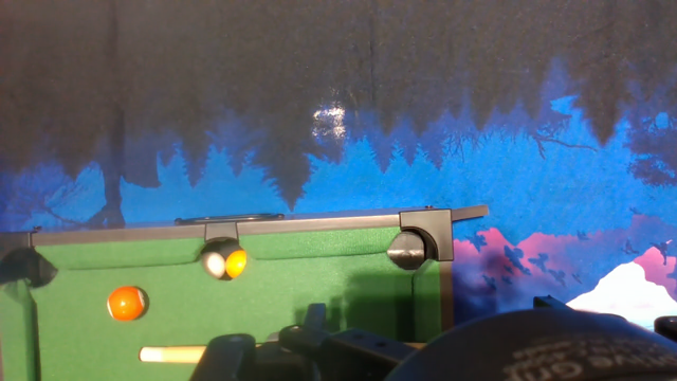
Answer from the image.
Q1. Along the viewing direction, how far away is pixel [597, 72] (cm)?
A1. about 42.2 centimeters

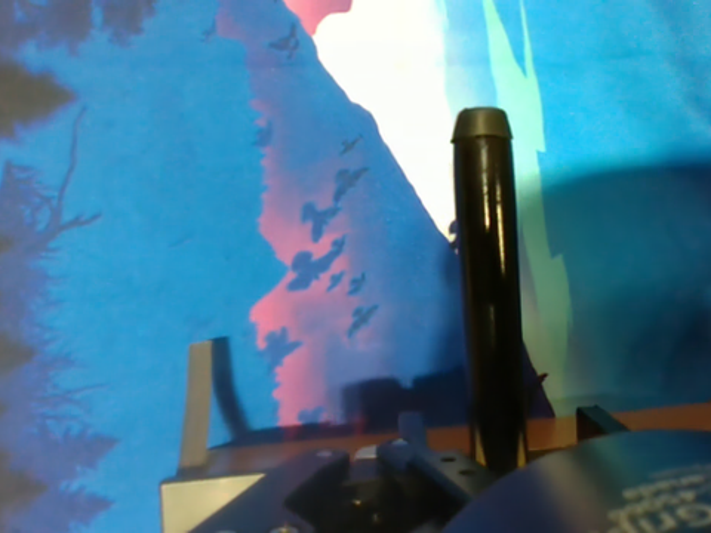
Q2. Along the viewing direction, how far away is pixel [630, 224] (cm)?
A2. about 30.4 centimeters

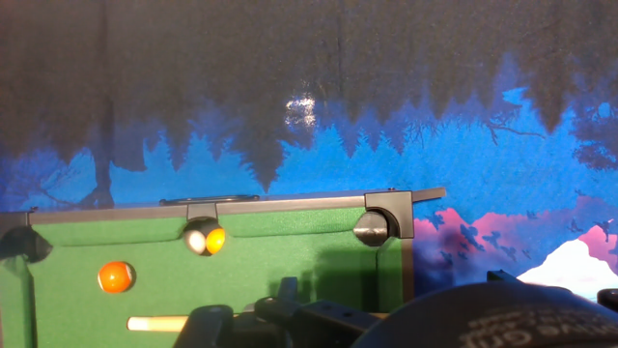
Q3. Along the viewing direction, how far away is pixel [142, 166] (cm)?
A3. about 42.7 centimeters

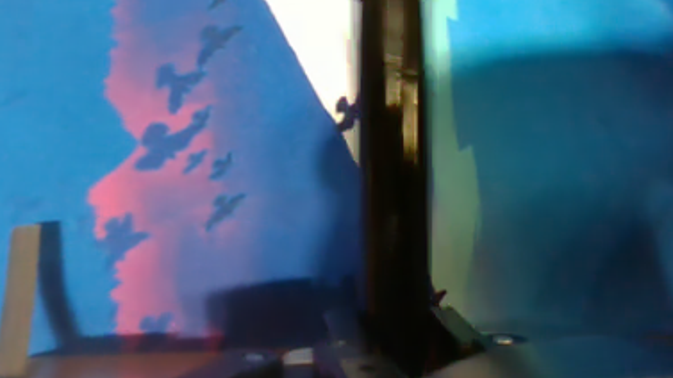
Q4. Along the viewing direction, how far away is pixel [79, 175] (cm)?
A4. about 27.5 centimeters

